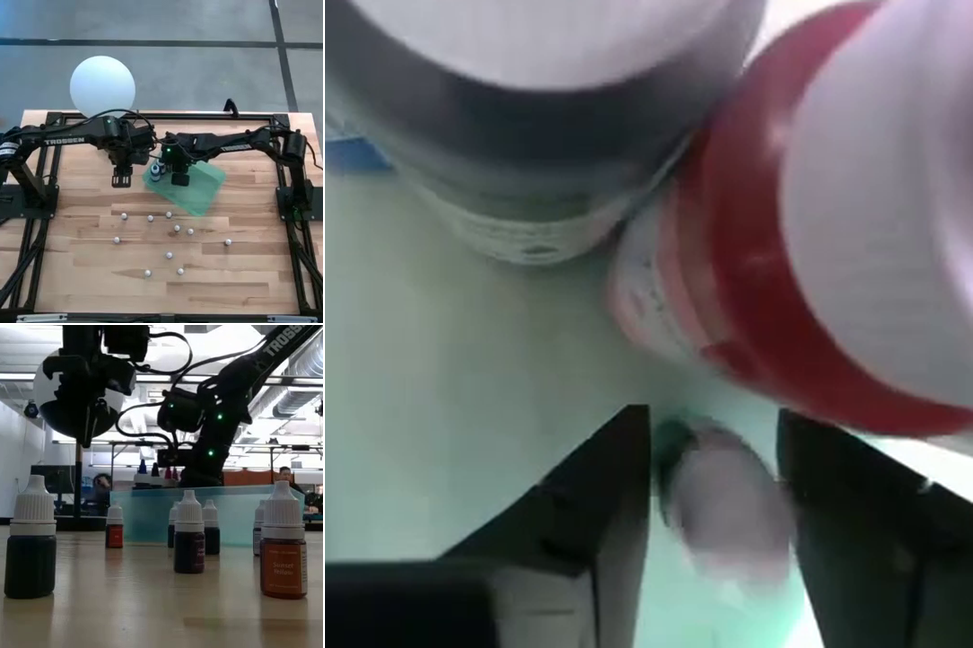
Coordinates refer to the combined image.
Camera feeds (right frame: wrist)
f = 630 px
From the look of it, the small whitish bottle at (726, 512) is ten centimetres from the camera.
